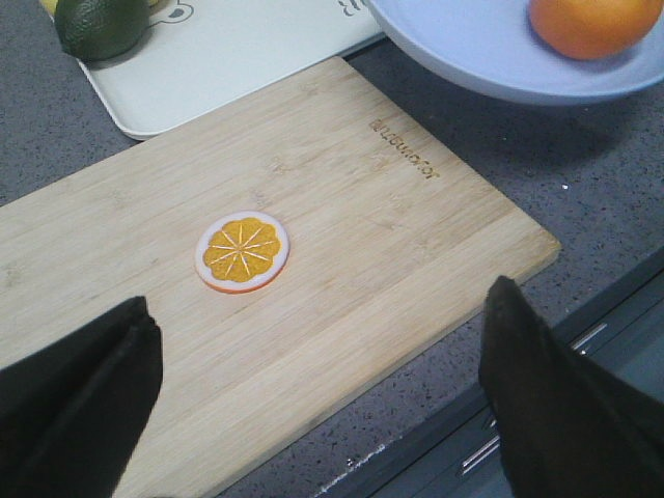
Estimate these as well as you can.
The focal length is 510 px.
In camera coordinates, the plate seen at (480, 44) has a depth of 33.8 cm.
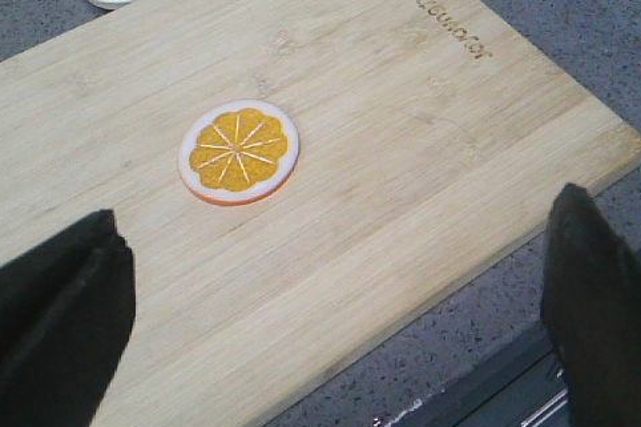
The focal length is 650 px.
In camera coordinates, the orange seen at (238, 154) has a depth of 30.5 cm.
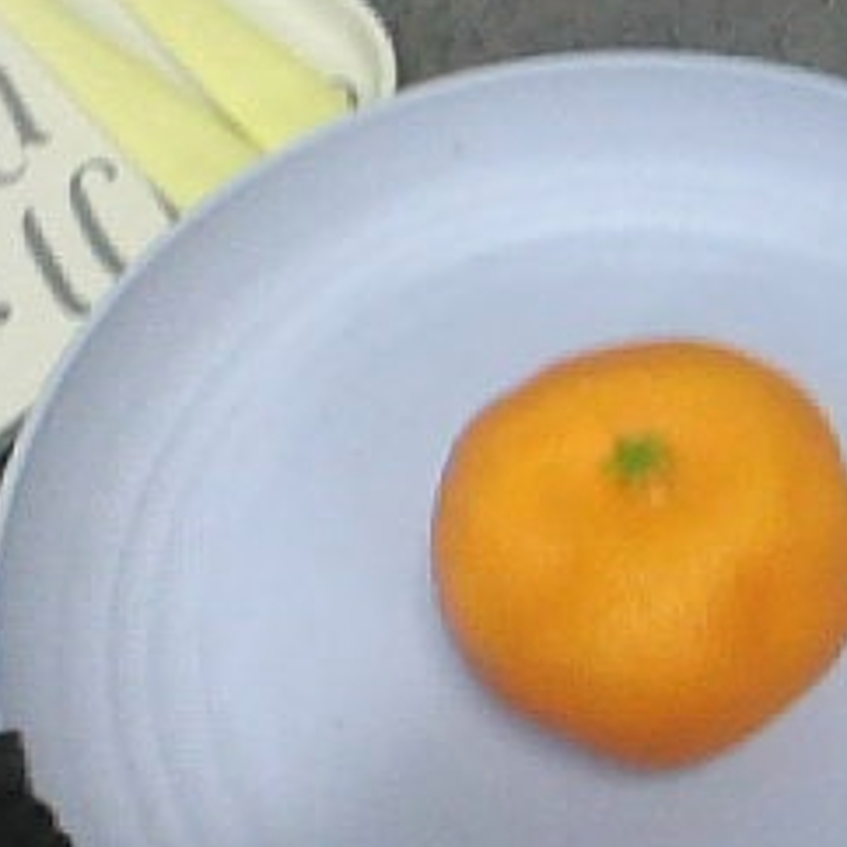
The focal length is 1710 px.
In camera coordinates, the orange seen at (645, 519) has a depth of 26.4 cm.
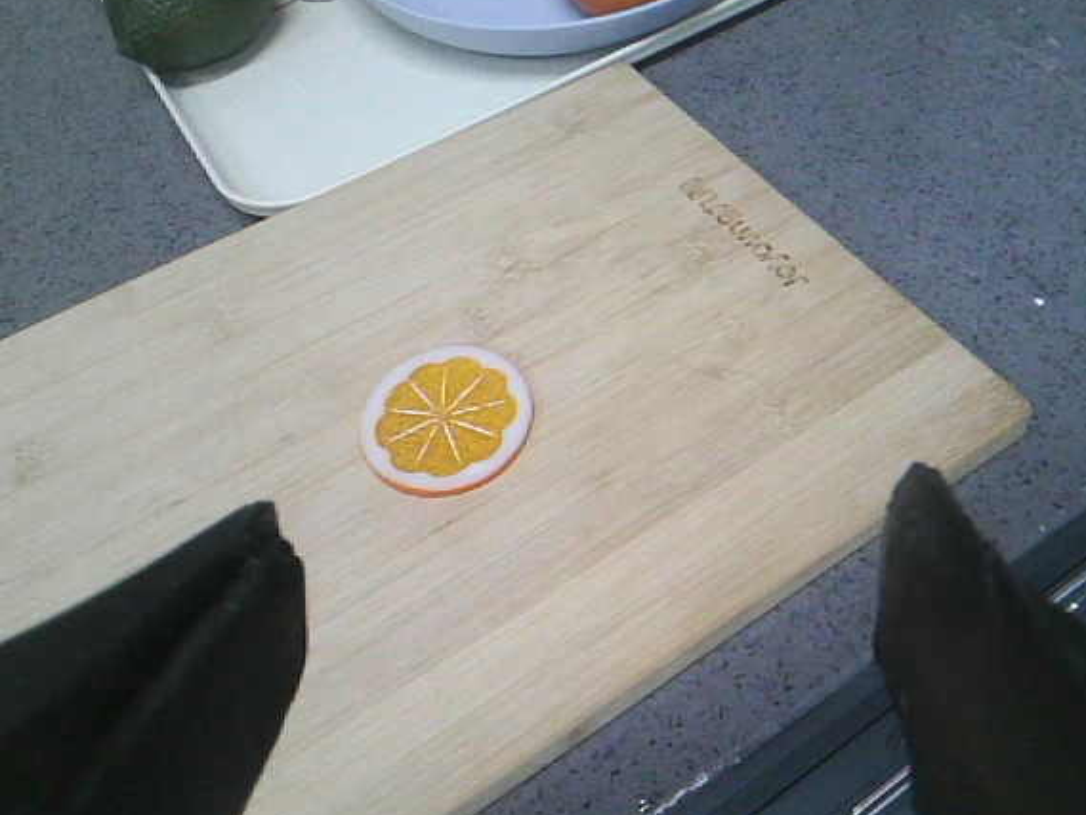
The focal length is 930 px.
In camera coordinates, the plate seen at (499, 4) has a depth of 48.1 cm.
